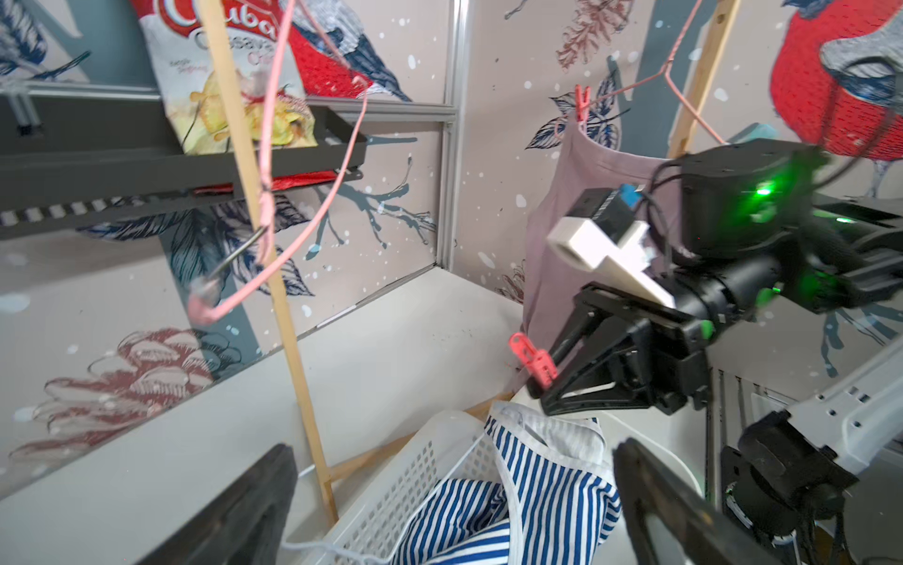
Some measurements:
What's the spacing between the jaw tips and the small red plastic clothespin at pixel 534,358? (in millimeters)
~144mm
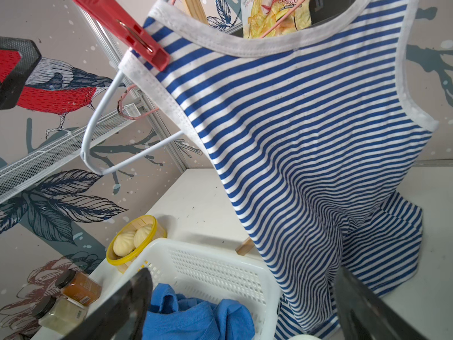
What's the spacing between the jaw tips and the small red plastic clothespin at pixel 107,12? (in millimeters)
~160mm
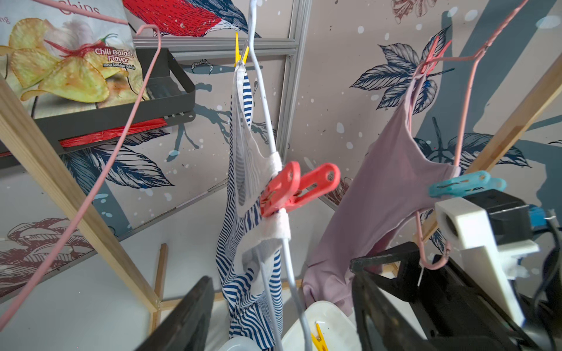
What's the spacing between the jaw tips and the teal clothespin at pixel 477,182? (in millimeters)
~189mm
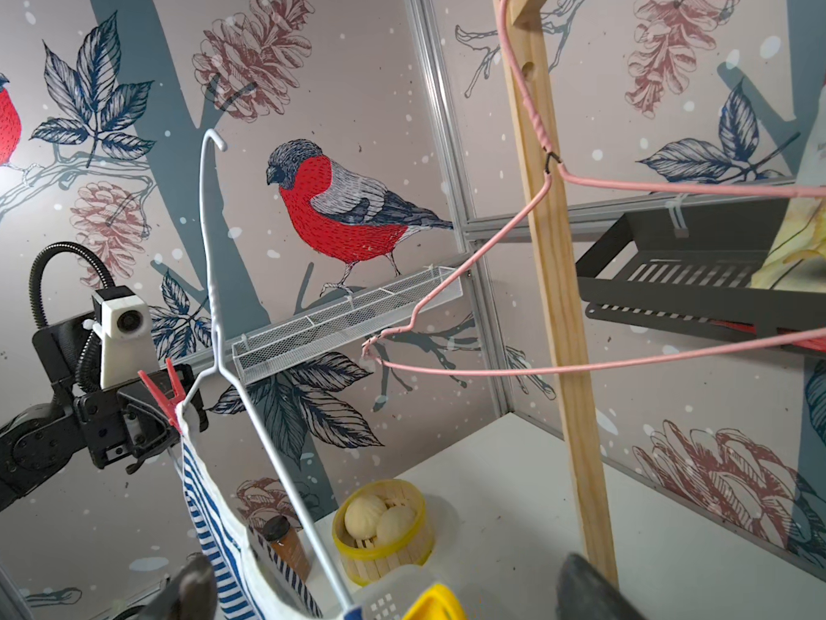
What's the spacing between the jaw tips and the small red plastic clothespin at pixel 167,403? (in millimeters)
~279mm
